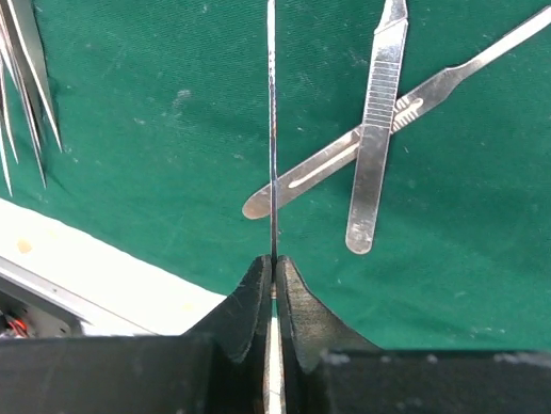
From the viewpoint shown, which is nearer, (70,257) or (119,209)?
(119,209)

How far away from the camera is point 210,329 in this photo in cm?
8.3

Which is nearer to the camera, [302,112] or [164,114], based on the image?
[302,112]

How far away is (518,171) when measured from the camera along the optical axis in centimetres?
13.6

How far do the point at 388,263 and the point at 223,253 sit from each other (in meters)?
0.085

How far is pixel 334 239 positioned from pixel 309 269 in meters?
0.025

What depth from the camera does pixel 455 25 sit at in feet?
0.395

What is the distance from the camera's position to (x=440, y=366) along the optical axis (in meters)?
0.032

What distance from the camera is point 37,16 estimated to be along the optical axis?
178mm

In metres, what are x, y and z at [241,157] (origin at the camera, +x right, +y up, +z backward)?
(-0.014, 0.021, -0.178)

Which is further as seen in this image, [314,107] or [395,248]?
[395,248]

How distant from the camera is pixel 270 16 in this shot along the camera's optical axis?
140 millimetres

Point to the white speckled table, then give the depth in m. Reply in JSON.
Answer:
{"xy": [57, 263], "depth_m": 0.308}

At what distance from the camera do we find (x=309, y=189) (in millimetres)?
174

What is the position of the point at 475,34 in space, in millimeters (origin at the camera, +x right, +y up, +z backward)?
(57, 49, -120)

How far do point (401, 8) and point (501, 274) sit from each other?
104 mm

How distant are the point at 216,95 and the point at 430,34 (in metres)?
0.080

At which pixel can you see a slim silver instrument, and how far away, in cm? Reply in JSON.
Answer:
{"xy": [272, 113], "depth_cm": 15.5}

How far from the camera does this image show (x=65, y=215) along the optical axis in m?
0.254
